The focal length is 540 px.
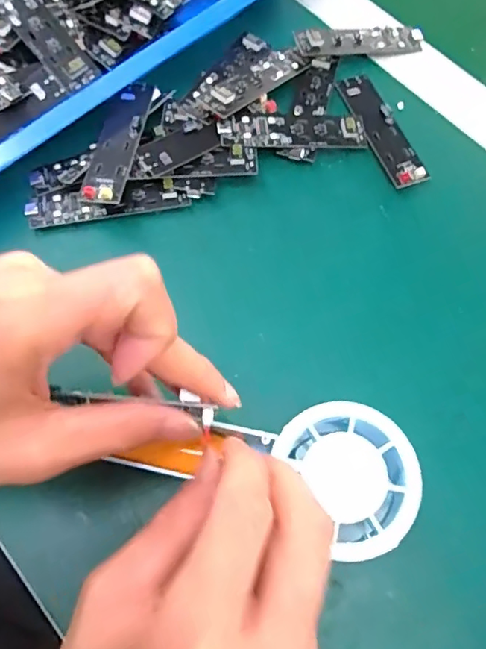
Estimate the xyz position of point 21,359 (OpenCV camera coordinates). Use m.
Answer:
(-0.065, 0.010, 0.163)

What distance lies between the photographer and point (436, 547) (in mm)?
261

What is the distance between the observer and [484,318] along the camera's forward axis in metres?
0.300

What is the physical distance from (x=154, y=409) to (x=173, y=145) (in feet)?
0.562

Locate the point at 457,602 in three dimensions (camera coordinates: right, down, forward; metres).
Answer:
(0.097, 0.125, 0.248)

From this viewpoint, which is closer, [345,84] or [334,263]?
[334,263]

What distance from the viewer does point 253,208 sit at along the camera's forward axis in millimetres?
320

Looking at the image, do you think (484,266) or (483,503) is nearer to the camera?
(483,503)

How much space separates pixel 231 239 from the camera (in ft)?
1.045

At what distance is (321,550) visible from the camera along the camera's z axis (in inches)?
6.51

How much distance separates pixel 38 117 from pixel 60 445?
0.660ft

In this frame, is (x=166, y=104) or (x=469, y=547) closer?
(x=469, y=547)

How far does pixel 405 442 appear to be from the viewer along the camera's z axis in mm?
213

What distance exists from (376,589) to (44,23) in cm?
34.9

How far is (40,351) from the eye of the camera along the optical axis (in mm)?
164

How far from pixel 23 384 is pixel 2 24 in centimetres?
23.4

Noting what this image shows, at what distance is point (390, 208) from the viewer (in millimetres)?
318

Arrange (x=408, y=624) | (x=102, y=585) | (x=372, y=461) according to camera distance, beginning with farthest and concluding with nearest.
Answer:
1. (x=408, y=624)
2. (x=372, y=461)
3. (x=102, y=585)

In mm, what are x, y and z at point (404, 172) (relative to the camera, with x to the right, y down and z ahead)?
(97, -92, 318)

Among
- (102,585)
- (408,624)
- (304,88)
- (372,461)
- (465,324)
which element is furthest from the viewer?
(304,88)

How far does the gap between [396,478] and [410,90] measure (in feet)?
0.885

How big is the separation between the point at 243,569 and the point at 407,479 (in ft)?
0.274

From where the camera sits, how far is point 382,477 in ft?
0.684
